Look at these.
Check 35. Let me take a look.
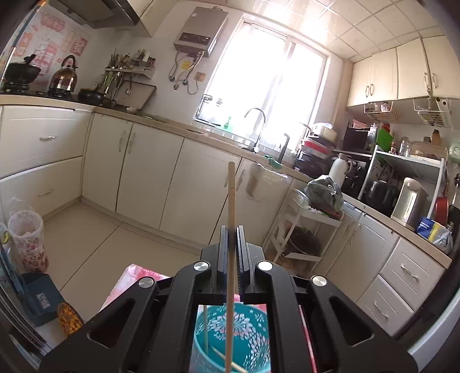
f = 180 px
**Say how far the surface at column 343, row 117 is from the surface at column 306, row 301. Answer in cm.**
197.3

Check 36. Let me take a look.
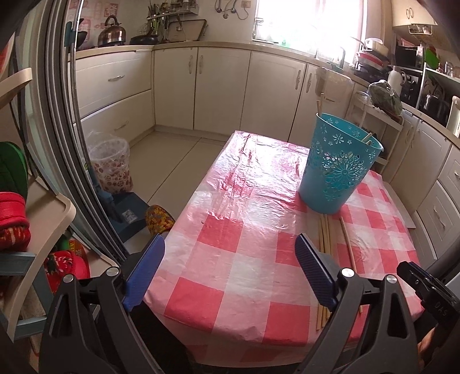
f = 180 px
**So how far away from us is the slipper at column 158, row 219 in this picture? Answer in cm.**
63.4

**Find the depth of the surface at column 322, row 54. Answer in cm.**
113.5

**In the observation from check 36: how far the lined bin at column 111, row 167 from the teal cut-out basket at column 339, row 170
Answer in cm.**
85.4

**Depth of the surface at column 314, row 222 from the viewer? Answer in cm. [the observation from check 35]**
116.9

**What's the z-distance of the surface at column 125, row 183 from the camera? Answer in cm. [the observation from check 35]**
106.8

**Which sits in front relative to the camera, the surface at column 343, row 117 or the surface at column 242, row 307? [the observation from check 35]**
surface at column 242, row 307

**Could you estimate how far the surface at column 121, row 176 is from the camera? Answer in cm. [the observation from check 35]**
105.5

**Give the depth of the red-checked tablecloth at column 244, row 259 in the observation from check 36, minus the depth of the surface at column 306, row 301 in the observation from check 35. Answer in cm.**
15.4

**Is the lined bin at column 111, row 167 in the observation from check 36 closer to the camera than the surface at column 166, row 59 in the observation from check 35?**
Yep.

